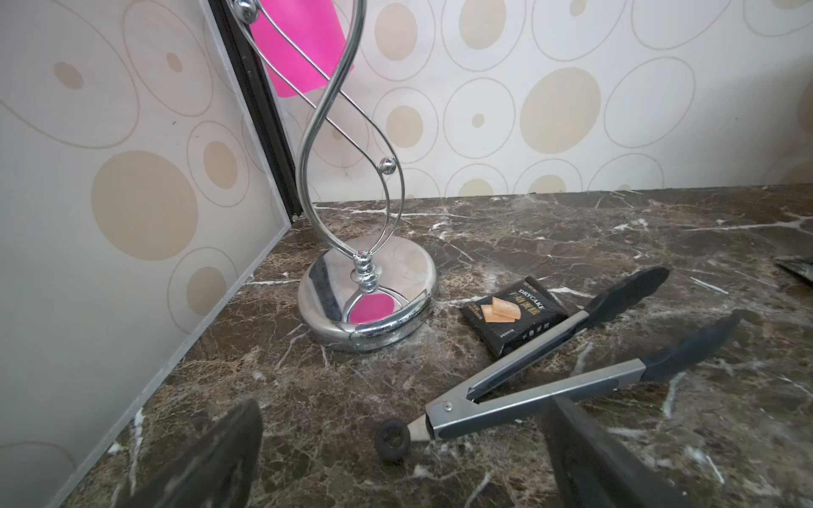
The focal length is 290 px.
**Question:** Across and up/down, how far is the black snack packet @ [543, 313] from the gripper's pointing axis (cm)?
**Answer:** right 11.6; down 5.8

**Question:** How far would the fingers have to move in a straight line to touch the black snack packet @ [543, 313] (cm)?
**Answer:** 18.1

